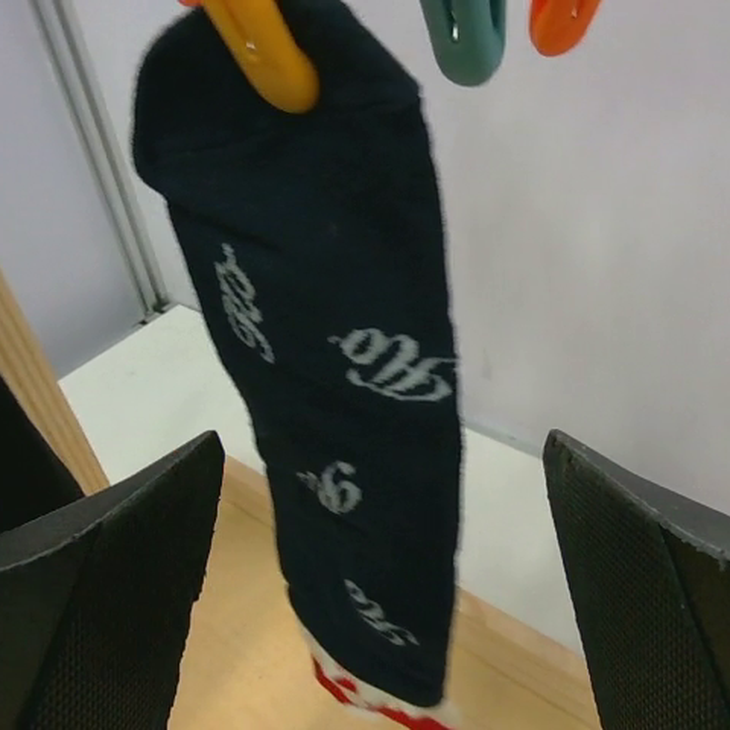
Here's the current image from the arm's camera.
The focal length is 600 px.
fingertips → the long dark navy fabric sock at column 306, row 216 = 2 inches
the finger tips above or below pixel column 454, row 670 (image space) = above
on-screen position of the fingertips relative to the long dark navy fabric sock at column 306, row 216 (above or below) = below
